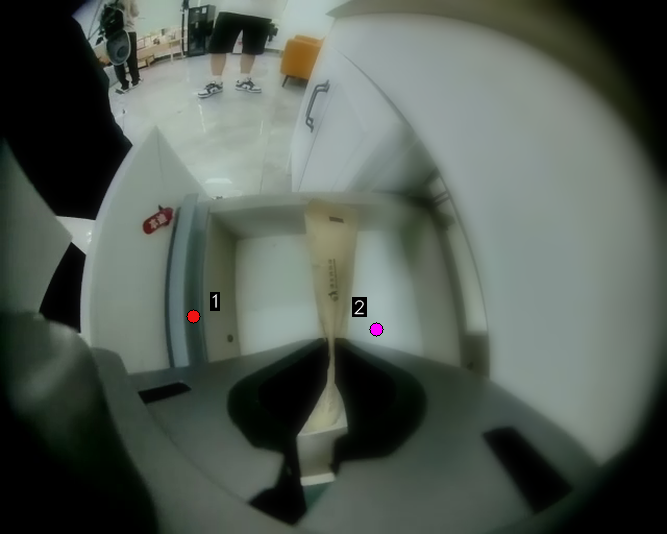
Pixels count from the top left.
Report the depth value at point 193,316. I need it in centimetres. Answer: 8.2 centimetres
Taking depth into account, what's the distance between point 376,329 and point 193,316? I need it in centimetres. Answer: 16.6 centimetres
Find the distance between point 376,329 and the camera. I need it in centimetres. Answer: 16.1 centimetres
